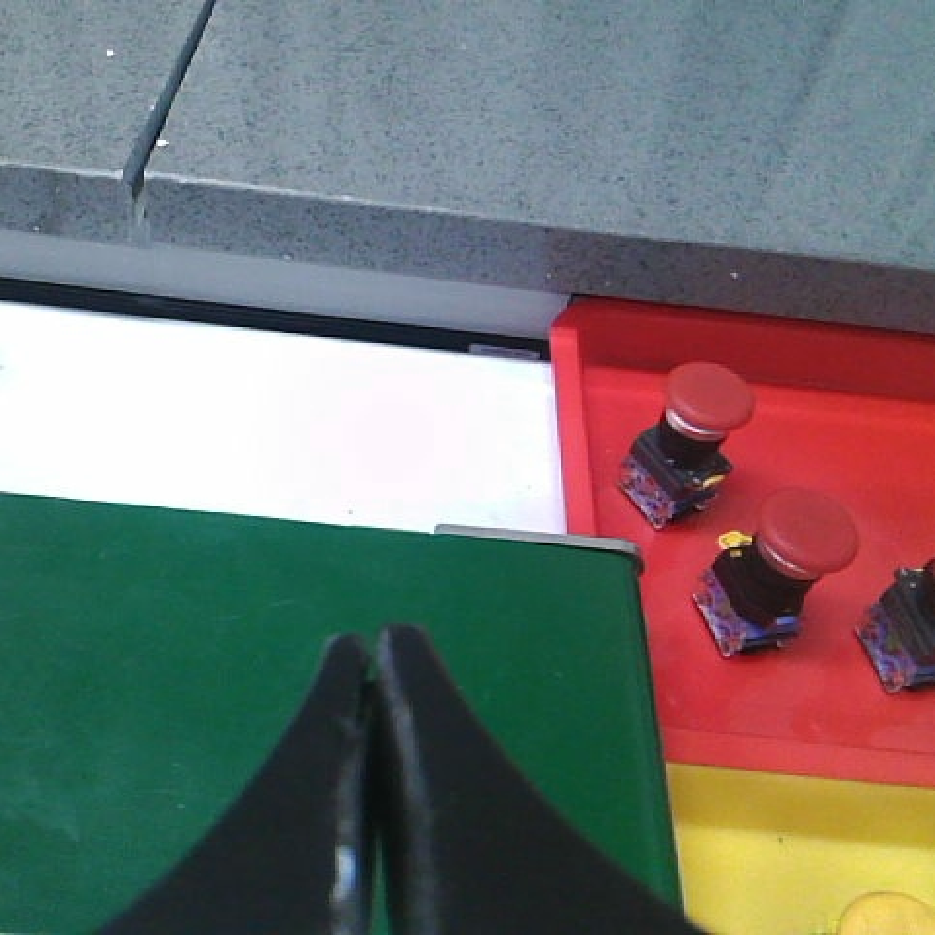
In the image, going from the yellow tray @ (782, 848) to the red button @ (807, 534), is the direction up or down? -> up
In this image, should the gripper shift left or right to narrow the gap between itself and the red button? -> right
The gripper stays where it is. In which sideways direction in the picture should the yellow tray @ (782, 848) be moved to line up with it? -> left
